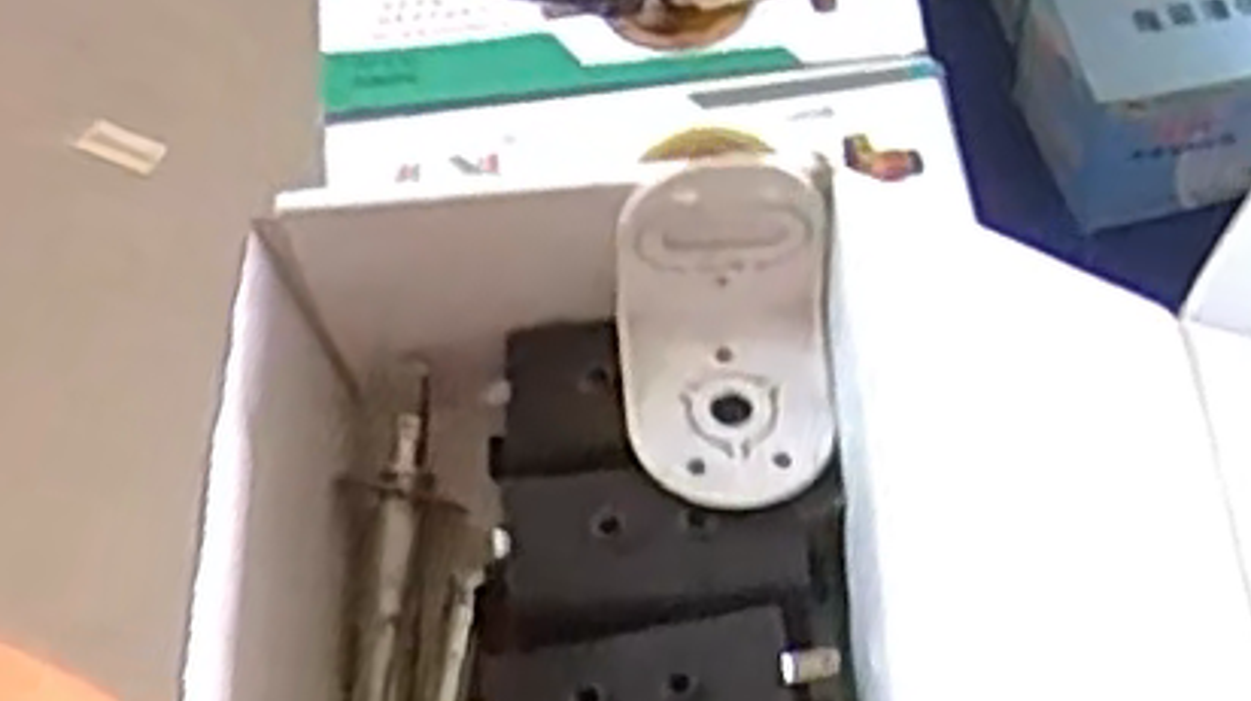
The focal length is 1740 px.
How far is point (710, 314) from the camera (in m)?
0.364
